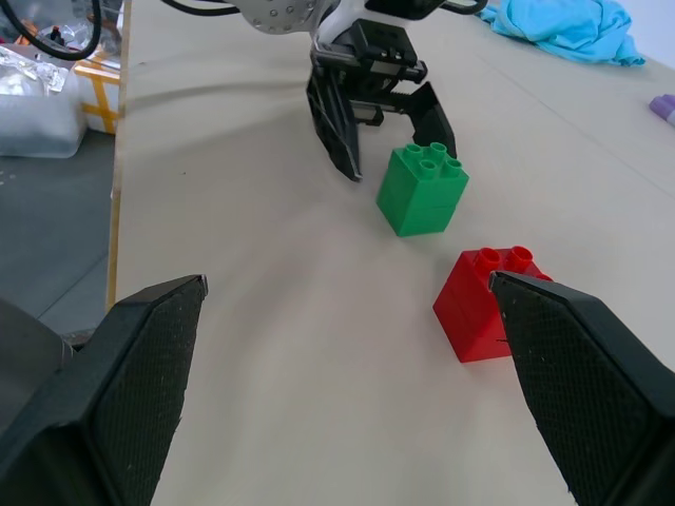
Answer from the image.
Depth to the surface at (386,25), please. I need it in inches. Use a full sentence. The z-distance from the camera to the surface at (386,25) is 10.3 inches.
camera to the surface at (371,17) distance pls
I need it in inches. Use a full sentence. The surface at (371,17) appears at a camera distance of 10.1 inches.
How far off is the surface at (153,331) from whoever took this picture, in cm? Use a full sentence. Relative to the camera, the surface at (153,331) sits at a depth of 7.2 centimeters.
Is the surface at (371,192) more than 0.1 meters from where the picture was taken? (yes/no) Yes.
